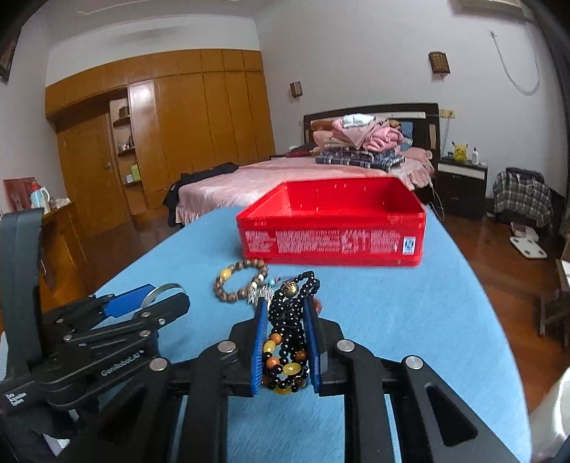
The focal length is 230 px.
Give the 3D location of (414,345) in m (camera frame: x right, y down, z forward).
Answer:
(0.108, 0.092, 0.148)

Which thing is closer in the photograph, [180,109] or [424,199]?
[424,199]

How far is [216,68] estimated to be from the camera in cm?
282.8

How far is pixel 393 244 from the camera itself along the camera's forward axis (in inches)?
9.69

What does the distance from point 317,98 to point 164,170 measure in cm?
237.9

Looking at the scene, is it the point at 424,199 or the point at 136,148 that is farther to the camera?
the point at 136,148

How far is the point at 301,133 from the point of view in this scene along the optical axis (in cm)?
331.8

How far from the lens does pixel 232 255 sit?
354 millimetres

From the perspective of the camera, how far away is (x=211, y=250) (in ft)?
1.256

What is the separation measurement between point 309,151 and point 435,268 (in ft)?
8.400

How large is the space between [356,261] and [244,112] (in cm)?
378.6

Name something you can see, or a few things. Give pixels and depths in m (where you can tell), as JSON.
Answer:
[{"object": "wooden floor", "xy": [507, 270]}, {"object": "nightstand", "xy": [462, 178], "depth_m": 1.441}, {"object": "black bead necklace", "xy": [289, 340]}]

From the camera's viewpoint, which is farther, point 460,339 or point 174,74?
point 174,74

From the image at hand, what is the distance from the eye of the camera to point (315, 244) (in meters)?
0.277

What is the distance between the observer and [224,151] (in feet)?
11.007

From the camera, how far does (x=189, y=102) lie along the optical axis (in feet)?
9.058

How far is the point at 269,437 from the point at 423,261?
266mm

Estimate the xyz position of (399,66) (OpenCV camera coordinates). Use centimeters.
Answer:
(123.9, -183.0, 176.1)
